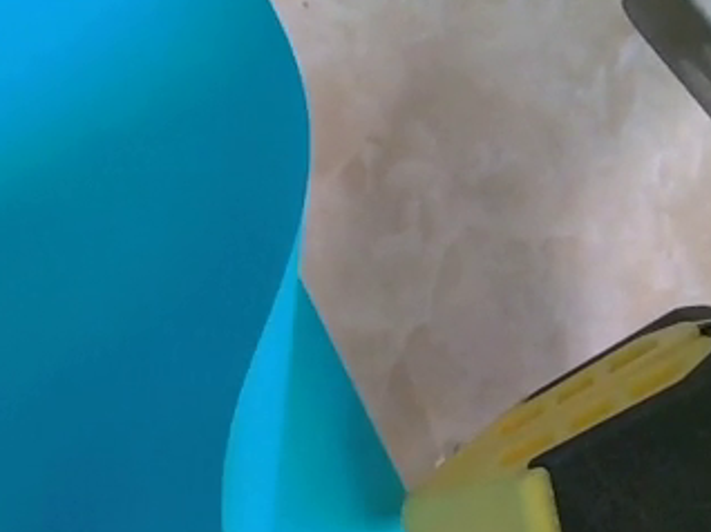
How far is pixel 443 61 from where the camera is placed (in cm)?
23.0

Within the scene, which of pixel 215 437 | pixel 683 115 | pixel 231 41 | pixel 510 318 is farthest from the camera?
pixel 683 115

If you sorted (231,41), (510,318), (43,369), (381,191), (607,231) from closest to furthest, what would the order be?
(43,369)
(231,41)
(381,191)
(510,318)
(607,231)

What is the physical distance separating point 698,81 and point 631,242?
0.137m

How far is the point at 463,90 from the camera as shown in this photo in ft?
0.764

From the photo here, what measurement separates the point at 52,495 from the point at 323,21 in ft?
0.395

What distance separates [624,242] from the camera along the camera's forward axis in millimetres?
274

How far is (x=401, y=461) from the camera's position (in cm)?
19.1

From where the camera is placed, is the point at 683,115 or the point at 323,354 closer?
the point at 323,354

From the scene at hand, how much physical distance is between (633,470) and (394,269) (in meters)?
0.086

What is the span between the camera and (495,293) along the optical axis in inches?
8.88

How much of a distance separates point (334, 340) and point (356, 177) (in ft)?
0.124

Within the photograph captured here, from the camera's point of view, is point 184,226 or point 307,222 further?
point 307,222

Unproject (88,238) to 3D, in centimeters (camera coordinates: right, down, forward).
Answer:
(-4.6, -0.5, 14.8)

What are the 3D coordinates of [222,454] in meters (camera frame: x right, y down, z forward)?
(-0.024, 0.034, 0.158)

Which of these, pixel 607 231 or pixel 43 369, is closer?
pixel 43 369

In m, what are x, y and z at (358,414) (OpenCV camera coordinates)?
(0.001, 0.031, 0.185)

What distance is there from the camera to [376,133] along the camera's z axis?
8.14 inches

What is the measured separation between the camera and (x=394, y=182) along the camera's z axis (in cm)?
20.8

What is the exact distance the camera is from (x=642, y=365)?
5.62 inches

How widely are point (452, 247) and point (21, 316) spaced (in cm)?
11.2

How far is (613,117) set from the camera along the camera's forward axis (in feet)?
0.929
